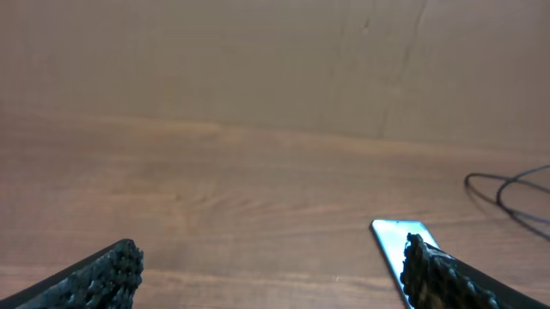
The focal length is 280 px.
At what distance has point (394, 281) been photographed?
30.7 cm

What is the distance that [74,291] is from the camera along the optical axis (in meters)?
0.067

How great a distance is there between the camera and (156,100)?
58.7cm

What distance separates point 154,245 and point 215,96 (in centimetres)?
35.7

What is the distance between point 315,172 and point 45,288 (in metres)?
0.442

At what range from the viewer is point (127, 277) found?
0.089 metres

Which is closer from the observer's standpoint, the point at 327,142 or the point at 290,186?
the point at 290,186

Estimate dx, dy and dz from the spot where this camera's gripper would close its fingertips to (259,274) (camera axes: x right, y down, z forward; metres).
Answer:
(-0.016, 0.093, 0.201)

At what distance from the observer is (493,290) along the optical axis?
2.41 inches

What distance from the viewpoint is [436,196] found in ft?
1.528

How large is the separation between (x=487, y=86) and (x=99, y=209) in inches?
30.19

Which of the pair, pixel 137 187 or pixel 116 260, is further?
pixel 137 187

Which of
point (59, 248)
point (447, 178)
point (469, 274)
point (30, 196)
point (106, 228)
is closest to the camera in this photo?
point (469, 274)

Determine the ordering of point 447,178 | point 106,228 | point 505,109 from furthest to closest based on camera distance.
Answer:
point 505,109 > point 447,178 > point 106,228

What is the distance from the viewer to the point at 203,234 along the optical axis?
0.334 metres

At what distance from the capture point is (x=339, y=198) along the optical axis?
0.430m

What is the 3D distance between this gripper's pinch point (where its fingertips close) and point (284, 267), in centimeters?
23.0

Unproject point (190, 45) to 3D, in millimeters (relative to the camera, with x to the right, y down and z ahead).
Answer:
(-165, -211, 539)

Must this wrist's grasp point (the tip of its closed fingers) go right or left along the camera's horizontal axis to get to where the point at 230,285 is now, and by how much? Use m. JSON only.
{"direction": "left", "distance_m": 0.045}

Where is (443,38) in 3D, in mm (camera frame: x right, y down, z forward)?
(337, -235, 555)

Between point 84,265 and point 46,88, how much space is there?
666 millimetres

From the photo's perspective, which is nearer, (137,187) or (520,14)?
(137,187)

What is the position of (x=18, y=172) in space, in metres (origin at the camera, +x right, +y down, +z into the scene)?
(-0.367, 0.024, 0.394)

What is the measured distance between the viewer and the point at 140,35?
52.6 centimetres

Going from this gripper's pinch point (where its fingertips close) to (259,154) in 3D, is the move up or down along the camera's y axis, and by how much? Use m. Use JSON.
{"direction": "up", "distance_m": 0.034}

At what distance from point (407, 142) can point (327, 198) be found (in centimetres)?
33.0

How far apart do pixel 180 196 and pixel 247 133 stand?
0.235m
